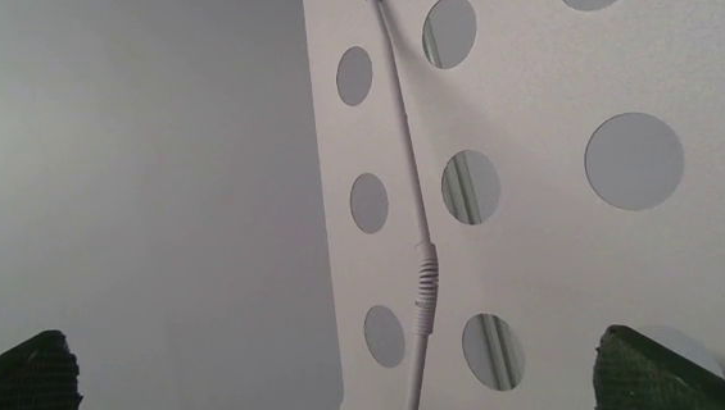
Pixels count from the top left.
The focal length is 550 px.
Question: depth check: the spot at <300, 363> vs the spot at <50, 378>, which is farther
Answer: The spot at <300, 363>

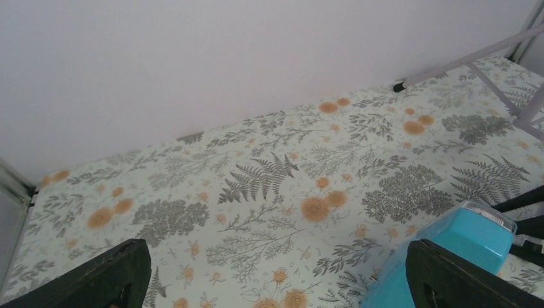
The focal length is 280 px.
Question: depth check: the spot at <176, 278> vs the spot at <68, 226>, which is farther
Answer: The spot at <68, 226>

